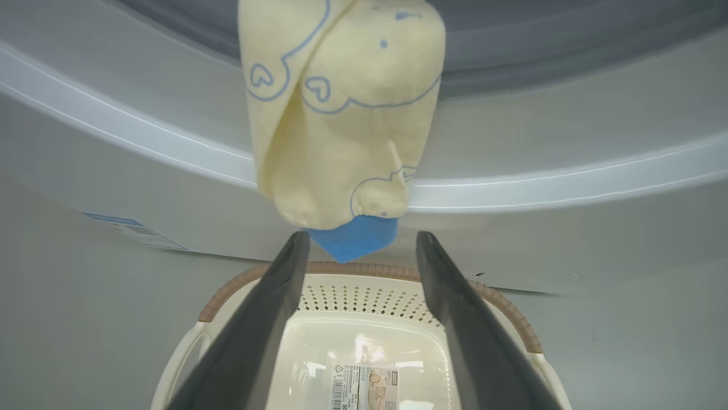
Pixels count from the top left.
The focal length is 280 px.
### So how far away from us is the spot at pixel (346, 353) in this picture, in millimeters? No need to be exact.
Roughly 318 mm.

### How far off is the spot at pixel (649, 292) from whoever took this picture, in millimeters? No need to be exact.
Approximately 432 mm.

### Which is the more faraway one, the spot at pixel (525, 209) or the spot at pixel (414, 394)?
The spot at pixel (414, 394) is farther.

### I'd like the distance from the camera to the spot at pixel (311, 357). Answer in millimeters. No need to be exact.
Close to 312 mm.

